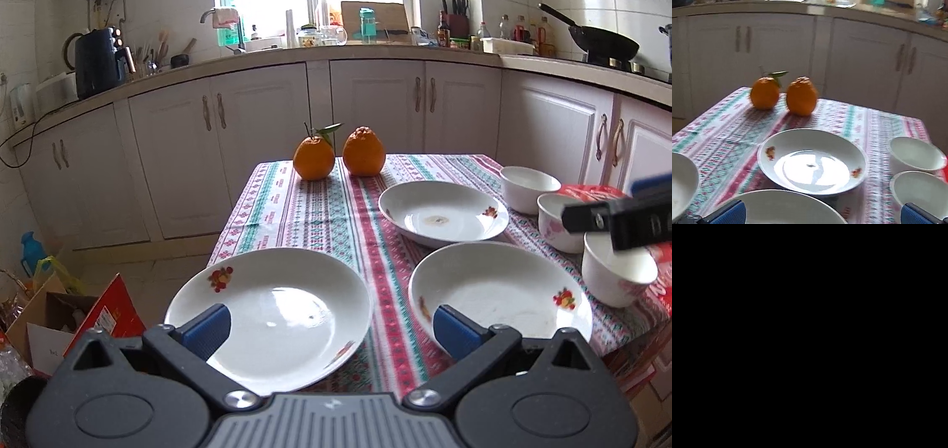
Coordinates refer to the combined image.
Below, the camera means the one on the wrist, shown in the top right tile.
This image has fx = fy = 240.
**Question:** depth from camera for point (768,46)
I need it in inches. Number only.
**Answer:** 47.8

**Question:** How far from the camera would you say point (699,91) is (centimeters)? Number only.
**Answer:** 138.3

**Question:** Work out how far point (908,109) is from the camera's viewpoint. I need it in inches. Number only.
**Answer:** 47.8

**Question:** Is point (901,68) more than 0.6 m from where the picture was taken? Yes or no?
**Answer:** Yes

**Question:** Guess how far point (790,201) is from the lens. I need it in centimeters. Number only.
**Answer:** 30.0

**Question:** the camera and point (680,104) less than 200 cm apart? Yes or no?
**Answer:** Yes

